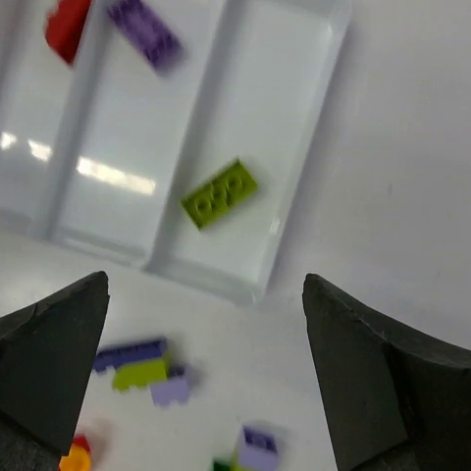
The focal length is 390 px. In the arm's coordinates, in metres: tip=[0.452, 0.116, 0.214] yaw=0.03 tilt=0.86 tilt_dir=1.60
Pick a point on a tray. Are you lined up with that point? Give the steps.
Tray: pixel (82, 157)
Going straight down, the gripper lands at: (215, 251)
Gap right in the picture ≈ -0.119 m
Gap up in the picture ≈ 0.085 m
Picture right, in the arm's axes = (cos(yaw), sin(yaw)) = (cos(0.03), sin(0.03)) = (1.000, 0.030)
Picture up, in the arm's axes = (-sin(yaw), cos(yaw)) = (-0.030, 1.000)
Move = gap right × picture right + gap up × picture up = -0.119 × (1.000, 0.030) + 0.085 × (-0.030, 1.000) = (-0.122, 0.081) m
Goal = tip + move = (0.452, 0.116) + (-0.122, 0.081) = (0.330, 0.197) m
Length of the move = √((-0.122)² + 0.081²) = 0.146 m
Lined up (within 0.02 m)? 0.146 ≥ 0.02, so no
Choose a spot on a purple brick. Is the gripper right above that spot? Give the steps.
Purple brick: pixel (172, 390)
Going straight down, the gripper lands at: (215, 251)
Gap right in the picture ≈ -0.036 m
Gap up in the picture ≈ -0.116 m
Picture right, in the arm's axes = (cos(yaw), sin(yaw)) = (cos(0.03), sin(0.03)) = (1.000, 0.030)
Picture up, in the arm's axes = (-sin(yaw), cos(yaw)) = (-0.030, 1.000)
Move = gap right × picture right + gap up × picture up = -0.036 × (1.000, 0.030) + (-0.116) × (-0.030, 1.000) = (-0.033, -0.117) m
Goal = tip + move = (0.452, 0.116) + (-0.033, -0.117) = (0.419, -0.001) m
Length of the move = √((-0.033)² + (-0.117)²) = 0.122 m
Lined up (within 0.02 m)? 0.122 ≥ 0.02, so no
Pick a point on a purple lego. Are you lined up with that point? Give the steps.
Purple lego: pixel (134, 19)
Going straight down, the gripper lands at: (215, 251)
Gap right in the picture ≈ -0.067 m
Gap up in the picture ≈ 0.197 m
Picture right, in the arm's axes = (cos(yaw), sin(yaw)) = (cos(0.03), sin(0.03)) = (1.000, 0.030)
Picture up, in the arm's axes = (-sin(yaw), cos(yaw)) = (-0.030, 1.000)
Move = gap right × picture right + gap up × picture up = -0.067 × (1.000, 0.030) + 0.197 × (-0.030, 1.000) = (-0.073, 0.195) m
Goal = tip + move = (0.452, 0.116) + (-0.073, 0.195) = (0.379, 0.311) m
Length of the move = √((-0.073)² + 0.195²) = 0.208 m
Lined up (within 0.02 m)? 0.208 ≥ 0.02, so no
